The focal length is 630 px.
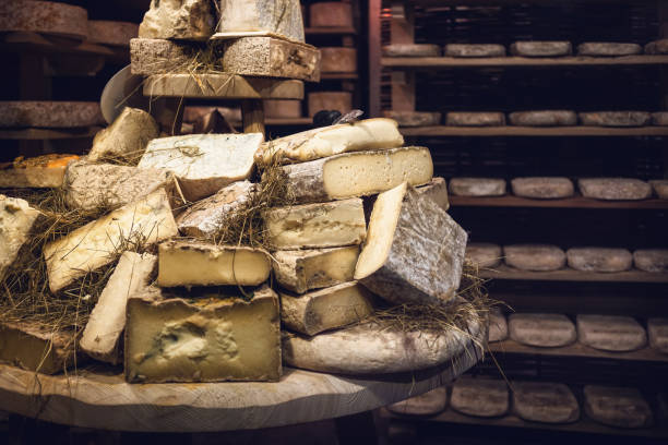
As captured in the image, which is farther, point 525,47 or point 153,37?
point 525,47

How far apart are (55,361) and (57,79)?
2.31 m

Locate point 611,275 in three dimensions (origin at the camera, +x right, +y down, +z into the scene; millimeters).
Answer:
(1433, 273, 3246)

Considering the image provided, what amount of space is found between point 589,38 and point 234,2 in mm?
2426

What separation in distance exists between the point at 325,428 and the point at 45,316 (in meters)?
2.25

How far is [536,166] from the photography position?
3744mm

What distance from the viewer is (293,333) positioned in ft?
5.17

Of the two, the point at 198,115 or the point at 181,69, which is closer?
the point at 181,69

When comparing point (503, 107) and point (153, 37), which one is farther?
point (503, 107)

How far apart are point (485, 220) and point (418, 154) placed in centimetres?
192

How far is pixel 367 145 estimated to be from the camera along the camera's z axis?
1896mm

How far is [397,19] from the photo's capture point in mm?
3477

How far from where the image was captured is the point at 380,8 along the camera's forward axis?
3420 mm

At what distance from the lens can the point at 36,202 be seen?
1989mm

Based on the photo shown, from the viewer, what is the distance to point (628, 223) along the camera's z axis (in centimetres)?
368

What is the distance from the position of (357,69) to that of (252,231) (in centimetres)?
291

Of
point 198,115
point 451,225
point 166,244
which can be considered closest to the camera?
point 166,244

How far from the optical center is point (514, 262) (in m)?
3.32

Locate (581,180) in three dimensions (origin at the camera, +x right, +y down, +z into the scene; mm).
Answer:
(1318, -224, 3355)

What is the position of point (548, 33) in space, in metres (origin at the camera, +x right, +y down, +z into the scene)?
(1.24, -1.09, 3.63)

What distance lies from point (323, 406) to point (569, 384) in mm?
2647

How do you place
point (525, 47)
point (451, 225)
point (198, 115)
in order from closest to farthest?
point (451, 225) → point (525, 47) → point (198, 115)

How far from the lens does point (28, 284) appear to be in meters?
1.70
